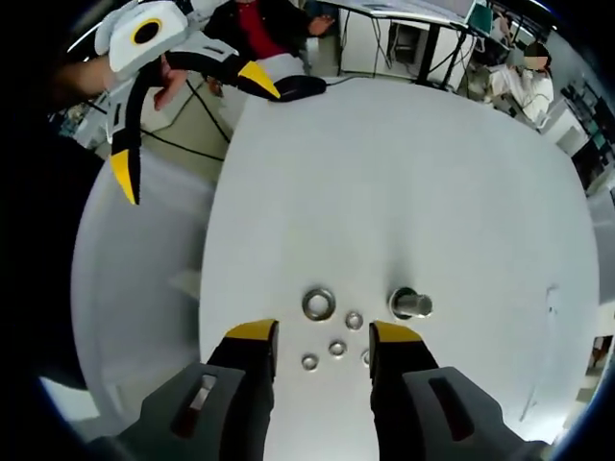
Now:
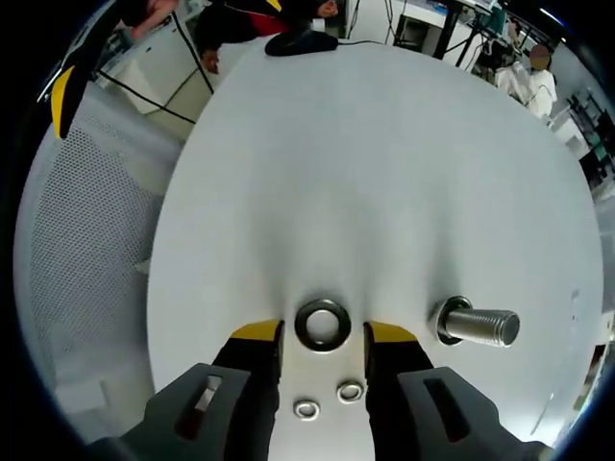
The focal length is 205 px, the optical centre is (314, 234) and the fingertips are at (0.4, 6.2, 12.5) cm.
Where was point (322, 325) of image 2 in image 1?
[318, 304]
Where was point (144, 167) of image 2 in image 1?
[186, 204]
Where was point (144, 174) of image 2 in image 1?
[186, 209]
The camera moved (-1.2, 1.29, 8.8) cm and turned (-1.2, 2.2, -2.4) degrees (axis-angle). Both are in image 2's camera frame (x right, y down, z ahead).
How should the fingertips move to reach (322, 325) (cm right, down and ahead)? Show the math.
In image 1: (318, 304)
Lens distortion: small
Without the rotation = (318, 304) rotated by (1.2, -2.2, 2.4) degrees = (307, 299)
Shift in y = 299 - 325 = -26 px
Pixels from centre = 299 - 234 = 65 px
Depth = (focal length * move down - pixels from centre * move ahead) / shift = (205 * 1.29 - 65 * 8.8) / (-26) = (264.45 - 572) / (-26) = -307.55 / (-26) = 11.8 cm
Right of the camera: about 0.5 cm
Down from the camera: about 5.6 cm
From the fingertips = (right, down, depth) - fingertips = (0.5, 5.6, 11.8) - (0.4, 6.2, 12.5) = (0.1, -0.6, -0.7) cm
Between the fingers? yes
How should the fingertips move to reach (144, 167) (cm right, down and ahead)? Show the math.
In image 1: (186, 204)
Lens distortion: too large to triangulate
Depth: about 14.8 cm
Right of the camera: about -17.6 cm
Down from the camera: about -7.0 cm
From the fingertips = (right, down, depth) - fingertips = (-17.6, -7.0, 14.8) - (0.4, 6.2, 12.5) = (-18.0, -13.2, 2.3) cm
Between the fingers? no
